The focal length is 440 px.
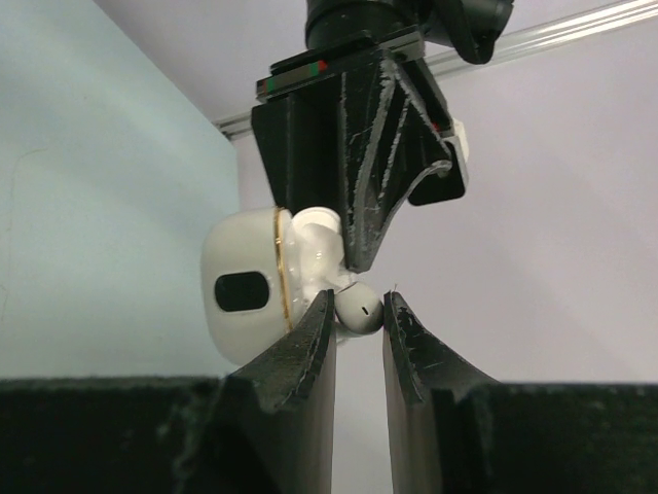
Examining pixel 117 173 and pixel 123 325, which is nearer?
pixel 123 325

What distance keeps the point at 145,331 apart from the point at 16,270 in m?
0.153

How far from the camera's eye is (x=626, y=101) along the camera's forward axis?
63.8 cm

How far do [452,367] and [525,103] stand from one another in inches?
28.45

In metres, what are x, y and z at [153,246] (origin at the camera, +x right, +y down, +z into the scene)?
(-0.207, -0.001, 0.542)

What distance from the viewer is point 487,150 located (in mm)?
686

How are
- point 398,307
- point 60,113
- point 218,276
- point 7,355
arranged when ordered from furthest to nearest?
point 60,113 → point 7,355 → point 218,276 → point 398,307

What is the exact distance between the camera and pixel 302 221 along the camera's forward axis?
158 mm

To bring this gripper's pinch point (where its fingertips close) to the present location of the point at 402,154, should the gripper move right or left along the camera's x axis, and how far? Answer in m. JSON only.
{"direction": "right", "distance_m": 0.026}

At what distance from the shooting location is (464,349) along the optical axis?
60.6 centimetres

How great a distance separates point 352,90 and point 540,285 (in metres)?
0.526

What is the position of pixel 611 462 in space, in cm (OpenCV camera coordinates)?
(2.0, 1.5, 2.9)

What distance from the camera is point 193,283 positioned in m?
0.607

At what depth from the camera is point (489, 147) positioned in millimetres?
687

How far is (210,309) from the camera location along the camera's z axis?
0.480 feet

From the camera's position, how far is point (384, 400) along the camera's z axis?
0.616 m

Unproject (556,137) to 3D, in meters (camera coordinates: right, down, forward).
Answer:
(0.352, -0.169, 0.656)

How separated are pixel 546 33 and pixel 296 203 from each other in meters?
0.712

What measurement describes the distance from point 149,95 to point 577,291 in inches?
25.14

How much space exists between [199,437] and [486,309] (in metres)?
0.630

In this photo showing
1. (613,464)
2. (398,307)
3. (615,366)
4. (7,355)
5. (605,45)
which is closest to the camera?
(613,464)

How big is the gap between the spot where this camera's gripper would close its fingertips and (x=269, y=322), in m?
0.031

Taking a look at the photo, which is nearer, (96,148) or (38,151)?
(38,151)

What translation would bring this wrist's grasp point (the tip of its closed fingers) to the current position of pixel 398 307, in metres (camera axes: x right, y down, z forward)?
(0.008, -0.001, -0.027)

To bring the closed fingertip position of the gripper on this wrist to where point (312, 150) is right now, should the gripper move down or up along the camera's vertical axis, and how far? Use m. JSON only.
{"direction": "up", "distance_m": 0.060}

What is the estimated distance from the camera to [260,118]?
0.646 feet

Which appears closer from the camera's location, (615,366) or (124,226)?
(124,226)
